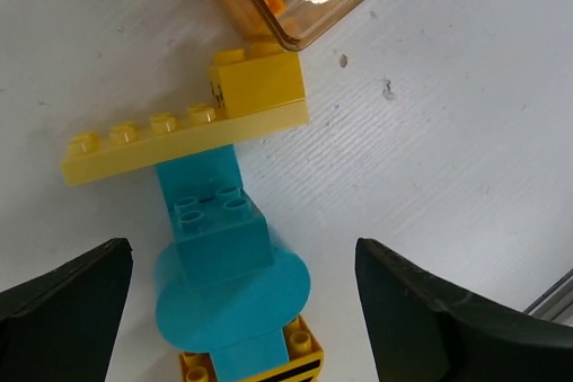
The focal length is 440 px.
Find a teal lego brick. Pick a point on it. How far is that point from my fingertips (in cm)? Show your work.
Where the fingertips would meet: pixel (239, 248), depth ≈ 14.9 cm
Teal lego brick: pixel (259, 354), depth ≈ 18.4 cm
Forward = object depth - fingertip depth = 18.4 - 14.9 = 3.5 cm
Right of the fingertips ≈ 0.7 cm
Down from the fingertips ≈ 4.8 cm
Total distance = √(forward² + right² + down²) = √(3.5² + 0.7² + 4.8²) = 6.0 cm
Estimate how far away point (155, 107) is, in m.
0.189
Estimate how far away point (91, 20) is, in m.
0.173
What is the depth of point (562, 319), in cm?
29.5
